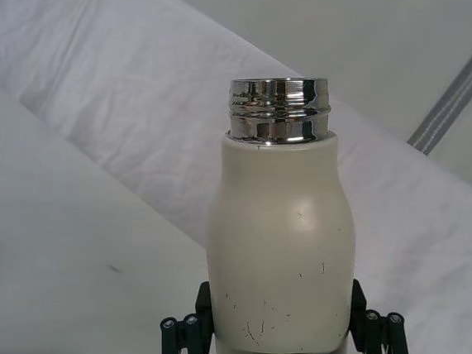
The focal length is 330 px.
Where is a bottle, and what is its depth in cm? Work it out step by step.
Pixel: (282, 230)
Edge pixels: (280, 78), (280, 353)
Span in the image = 353 - 78 = 275 px
Real span ~ 10.9 cm
Depth = focal length * real span / span in the image = 330 * 10.9 / 275 = 13.1 cm
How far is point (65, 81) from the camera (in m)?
0.62
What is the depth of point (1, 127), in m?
0.49
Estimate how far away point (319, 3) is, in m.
0.74
